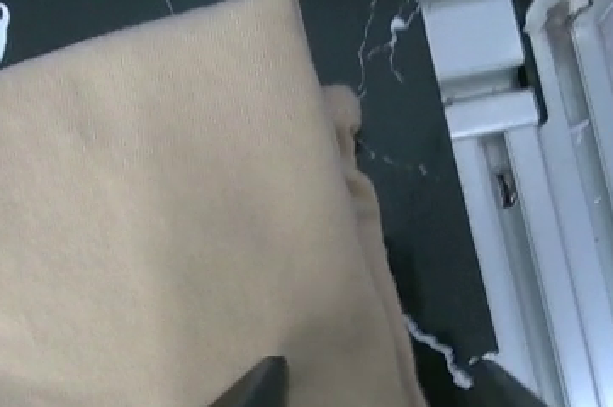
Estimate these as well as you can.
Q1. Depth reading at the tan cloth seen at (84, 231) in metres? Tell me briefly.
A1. Roughly 0.157m from the viewpoint.

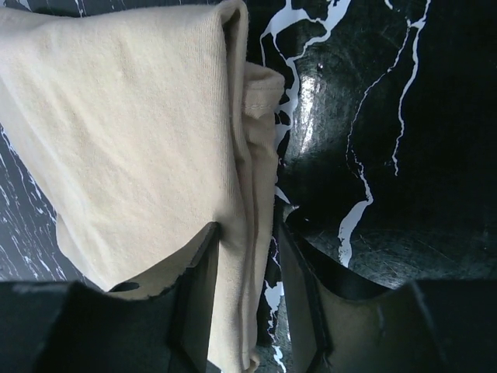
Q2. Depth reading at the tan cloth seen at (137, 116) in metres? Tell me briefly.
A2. Roughly 0.138m from the viewpoint.

